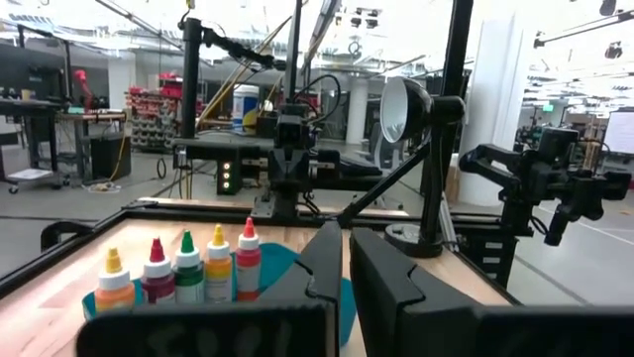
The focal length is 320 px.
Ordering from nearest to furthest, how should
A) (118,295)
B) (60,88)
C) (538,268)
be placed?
1. (118,295)
2. (538,268)
3. (60,88)

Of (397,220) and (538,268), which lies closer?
(397,220)

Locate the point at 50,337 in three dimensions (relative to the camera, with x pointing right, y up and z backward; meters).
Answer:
(-0.322, -0.186, -0.379)

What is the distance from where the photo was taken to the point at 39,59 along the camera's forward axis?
3395mm

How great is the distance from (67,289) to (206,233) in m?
0.28

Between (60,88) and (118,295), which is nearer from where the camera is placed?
(118,295)

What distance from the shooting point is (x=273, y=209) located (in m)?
0.79

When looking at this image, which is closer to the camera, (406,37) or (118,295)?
(118,295)

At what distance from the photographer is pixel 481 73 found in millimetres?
3777

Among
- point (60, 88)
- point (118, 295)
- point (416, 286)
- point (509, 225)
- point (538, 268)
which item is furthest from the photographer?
point (60, 88)

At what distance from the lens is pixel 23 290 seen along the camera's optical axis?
1.505 feet

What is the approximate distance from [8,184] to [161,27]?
9.116ft

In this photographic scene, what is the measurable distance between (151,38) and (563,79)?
5.96 m

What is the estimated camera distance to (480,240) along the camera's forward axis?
88.7 centimetres

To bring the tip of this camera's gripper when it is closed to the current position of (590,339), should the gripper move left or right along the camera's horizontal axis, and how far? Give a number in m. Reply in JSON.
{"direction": "right", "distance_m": 0.022}

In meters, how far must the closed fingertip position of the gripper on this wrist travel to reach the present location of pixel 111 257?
0.31

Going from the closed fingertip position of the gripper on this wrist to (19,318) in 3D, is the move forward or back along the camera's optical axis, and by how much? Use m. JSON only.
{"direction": "forward", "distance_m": 0.295}

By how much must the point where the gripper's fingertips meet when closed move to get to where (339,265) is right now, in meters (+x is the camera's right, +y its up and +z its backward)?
(-0.006, 0.000, 0.035)

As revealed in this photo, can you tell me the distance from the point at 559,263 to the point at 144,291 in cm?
314.7

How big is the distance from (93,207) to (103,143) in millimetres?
1185

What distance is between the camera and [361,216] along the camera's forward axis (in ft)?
2.94

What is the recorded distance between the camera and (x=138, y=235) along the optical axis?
2.246 ft

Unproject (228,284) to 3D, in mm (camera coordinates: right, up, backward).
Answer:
(-121, -135, -424)

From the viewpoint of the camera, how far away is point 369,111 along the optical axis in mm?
4429

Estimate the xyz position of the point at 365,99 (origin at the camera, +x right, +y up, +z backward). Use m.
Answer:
(0.611, 1.109, -4.330)

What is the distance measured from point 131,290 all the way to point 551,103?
18.898 ft

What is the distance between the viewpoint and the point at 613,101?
14.451 feet
